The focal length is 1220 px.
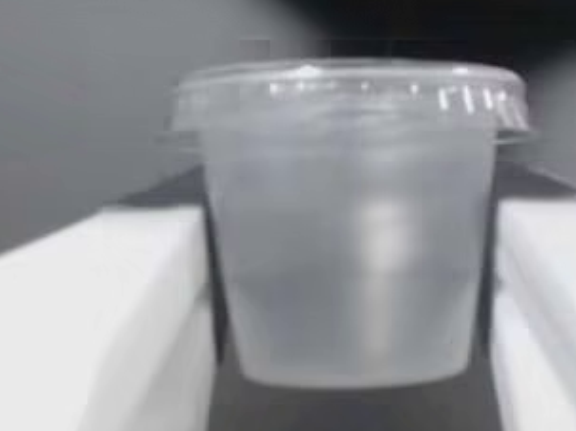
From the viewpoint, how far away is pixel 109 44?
0.47 metres

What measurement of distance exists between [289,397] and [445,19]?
240mm

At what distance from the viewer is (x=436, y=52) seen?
0.49 meters

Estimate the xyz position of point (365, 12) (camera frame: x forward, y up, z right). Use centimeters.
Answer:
(51.5, 8.7, 3.3)

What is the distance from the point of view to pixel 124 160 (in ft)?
1.34

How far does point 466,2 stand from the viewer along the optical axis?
1.752 feet

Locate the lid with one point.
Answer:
(350, 90)

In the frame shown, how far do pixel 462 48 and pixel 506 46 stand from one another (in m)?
0.02

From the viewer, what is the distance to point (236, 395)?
32.9 centimetres

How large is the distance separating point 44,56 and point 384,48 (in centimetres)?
13.5

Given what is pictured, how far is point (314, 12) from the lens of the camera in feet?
1.67

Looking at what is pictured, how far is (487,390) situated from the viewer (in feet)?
1.11

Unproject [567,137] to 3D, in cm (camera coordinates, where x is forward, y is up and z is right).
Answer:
(45.1, 2.9, 10.5)

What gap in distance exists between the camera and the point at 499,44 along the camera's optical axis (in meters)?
0.50
